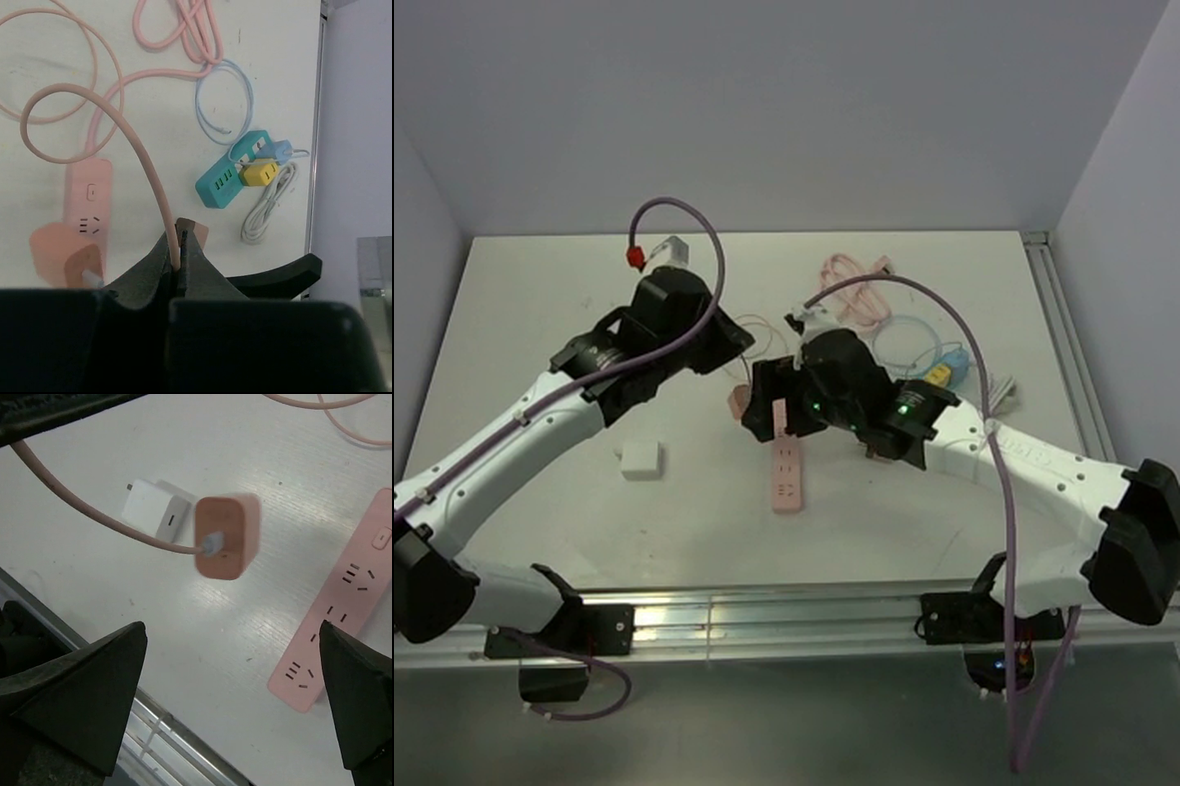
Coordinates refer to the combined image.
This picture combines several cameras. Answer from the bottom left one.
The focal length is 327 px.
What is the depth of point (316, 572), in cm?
30.6
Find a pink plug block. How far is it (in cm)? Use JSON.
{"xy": [227, 536], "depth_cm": 16.2}
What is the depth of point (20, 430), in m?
0.06
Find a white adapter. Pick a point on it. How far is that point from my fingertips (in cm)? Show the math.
Where the fingertips would meet: pixel (230, 631), depth ≈ 14.9 cm
White adapter: pixel (159, 512), depth ≈ 34.1 cm
Ahead = object depth − fingertip depth = 34.1 − 14.9 = 19.2 cm
Right of the fingertips ≈ -8.1 cm
Down from the fingertips ≈ -10.1 cm
Distance = √(ahead² + right² + down²) = √(19.2² + (-8.1)² + (-10.1)²) = 23.2 cm
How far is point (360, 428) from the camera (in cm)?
28.9
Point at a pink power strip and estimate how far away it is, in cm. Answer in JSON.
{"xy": [351, 597], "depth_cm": 26.6}
